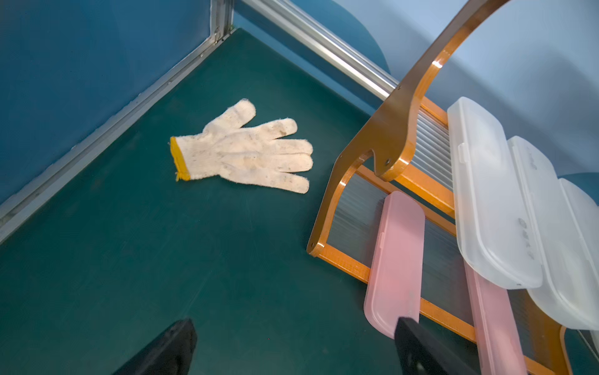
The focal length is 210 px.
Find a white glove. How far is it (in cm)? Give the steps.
Pixel: (246, 155)
Opposite edges: (181, 136), (312, 150)
Size in pixels = √((312 - 181)² + (150 - 136)²) = 132 px
Real size ≈ 19.6 cm
Distance = focal length · real size / size in pixels = 210 · 19.6 / 132 = 31.2 cm
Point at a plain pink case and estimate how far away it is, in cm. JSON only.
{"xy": [392, 301], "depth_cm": 26.4}
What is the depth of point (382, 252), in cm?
29.1
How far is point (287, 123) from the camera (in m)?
0.36
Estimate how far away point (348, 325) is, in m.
0.28
